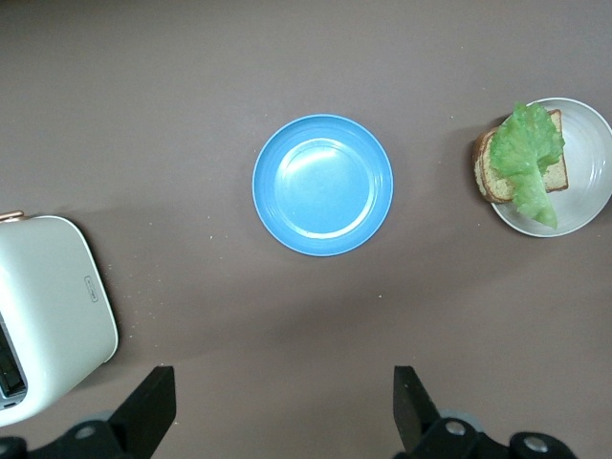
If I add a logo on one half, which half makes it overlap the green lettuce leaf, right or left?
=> right
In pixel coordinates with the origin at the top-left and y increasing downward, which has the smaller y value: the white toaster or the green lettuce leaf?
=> the green lettuce leaf
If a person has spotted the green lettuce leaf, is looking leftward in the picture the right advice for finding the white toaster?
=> yes
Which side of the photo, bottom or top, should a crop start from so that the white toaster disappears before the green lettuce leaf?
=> bottom
